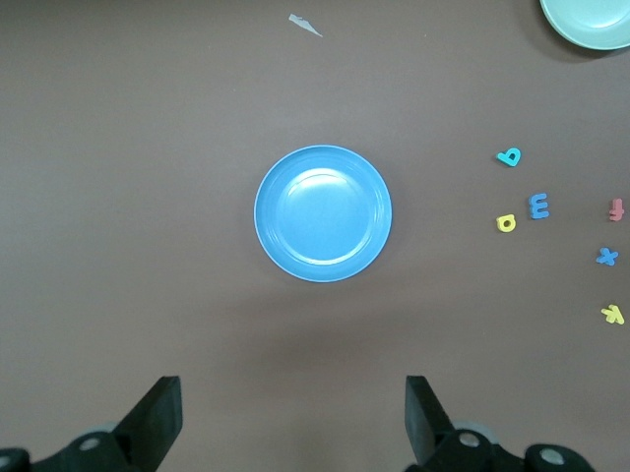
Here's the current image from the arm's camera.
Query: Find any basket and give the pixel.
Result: I'd need a view that shows the basket, and this one doesn't.
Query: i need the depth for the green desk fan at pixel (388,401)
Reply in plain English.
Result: I can't spot any green desk fan.
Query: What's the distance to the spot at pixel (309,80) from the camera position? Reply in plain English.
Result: Approximately 55.0 centimeters.
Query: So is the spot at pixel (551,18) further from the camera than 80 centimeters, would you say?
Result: no
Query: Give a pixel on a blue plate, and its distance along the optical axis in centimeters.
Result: (324,212), 56.6 centimeters
